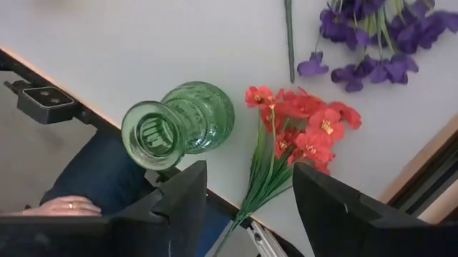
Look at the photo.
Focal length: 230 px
the way the red flower sprig at column 304, row 135 has to move sideways to be horizontally centred in the shot: left.
The red flower sprig at column 304, row 135 sits, compared with the green vase at column 179, row 125, to the right in the photo.
